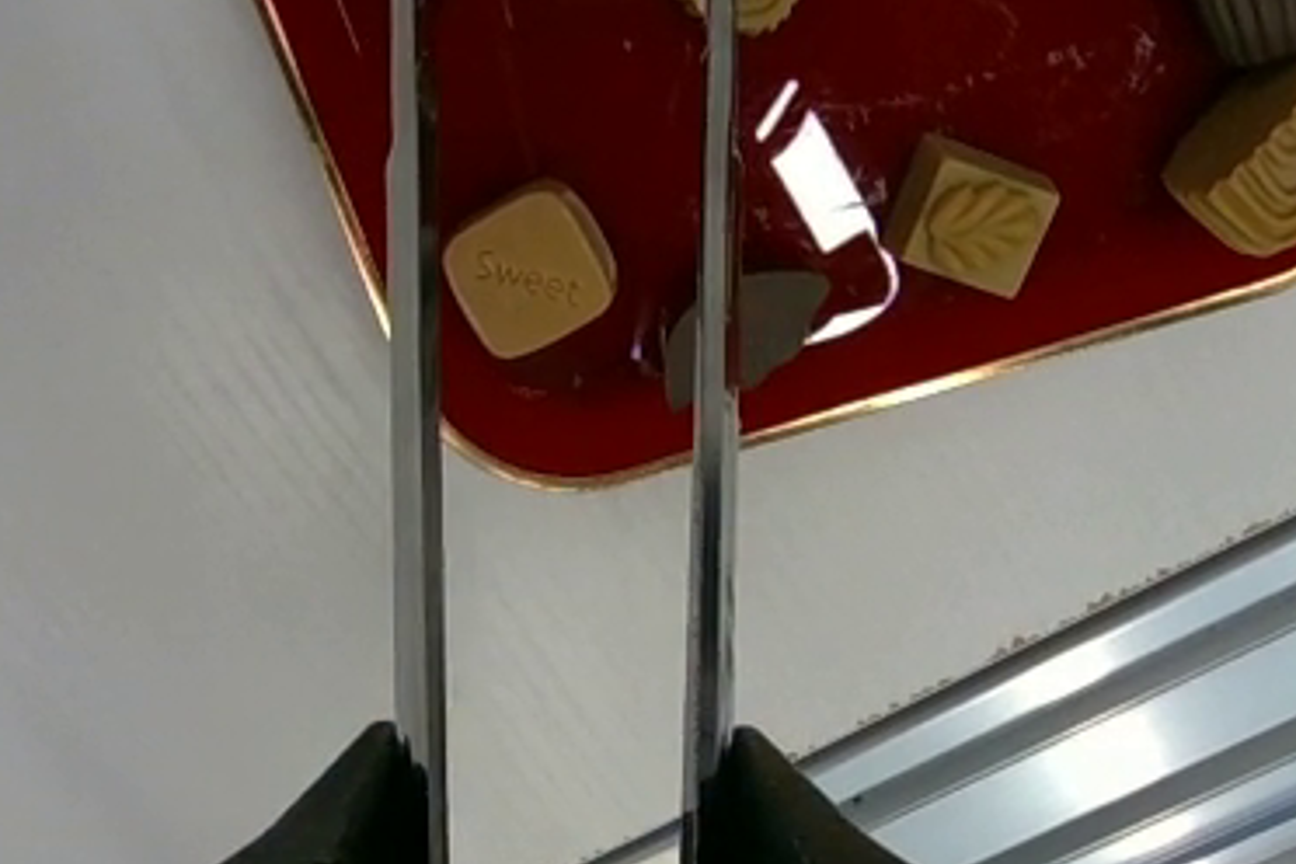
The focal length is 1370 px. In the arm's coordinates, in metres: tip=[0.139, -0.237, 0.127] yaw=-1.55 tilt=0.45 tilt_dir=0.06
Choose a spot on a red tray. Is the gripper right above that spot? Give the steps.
Red tray: at (994, 5)
Where the gripper would land: (576, 478)
Offset right in the image ≈ 0.067 m
Offset up in the image ≈ 0.077 m
Image right, in the arm's axes = (cos(yaw), sin(yaw)) = (cos(-1.55), sin(-1.55)) = (0.021, -1.000)
Image up, in the arm's axes = (-sin(yaw), cos(yaw)) = (1.000, 0.021)
Move = offset right × image right + offset up × image up = 0.067 × (0.021, -1.000) + 0.077 × (1.000, 0.021) = (0.078, -0.065) m
Target = tip + move = (0.139, -0.237) + (0.078, -0.065) = (0.217, -0.302) m
Length of the move = √(0.078² + (-0.065)²) = 0.102 m
Lined up (within 0.02 m)? 0.102 ≥ 0.02, so no
